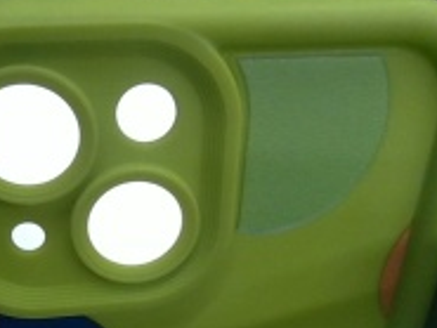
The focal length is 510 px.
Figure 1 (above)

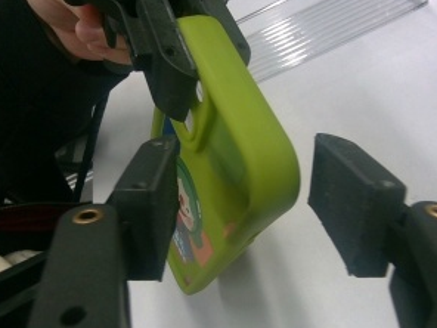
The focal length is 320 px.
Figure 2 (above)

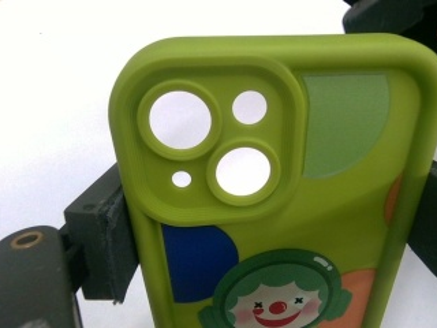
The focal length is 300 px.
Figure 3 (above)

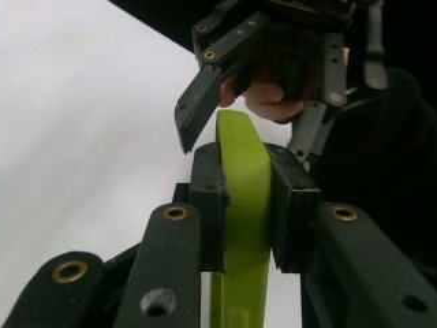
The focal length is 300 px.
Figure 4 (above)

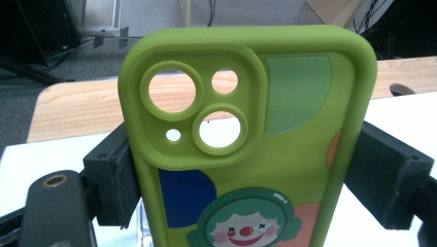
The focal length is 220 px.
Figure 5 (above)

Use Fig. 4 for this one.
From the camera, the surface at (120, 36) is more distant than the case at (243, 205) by 31 centimetres.
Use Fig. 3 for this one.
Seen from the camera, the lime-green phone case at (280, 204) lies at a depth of 7 centimetres.
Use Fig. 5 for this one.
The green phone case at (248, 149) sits 7 centimetres from the camera.
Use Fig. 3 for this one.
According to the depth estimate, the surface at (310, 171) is 7 centimetres from the camera.
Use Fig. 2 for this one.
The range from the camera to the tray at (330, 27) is 35 centimetres.
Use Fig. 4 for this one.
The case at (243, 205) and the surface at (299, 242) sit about 2 centimetres from each other.
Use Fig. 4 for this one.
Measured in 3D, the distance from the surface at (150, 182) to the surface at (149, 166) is 2 centimetres.
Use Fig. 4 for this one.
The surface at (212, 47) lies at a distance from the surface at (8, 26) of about 28 centimetres.
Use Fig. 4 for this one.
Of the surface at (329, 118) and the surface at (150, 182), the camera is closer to the surface at (329, 118).
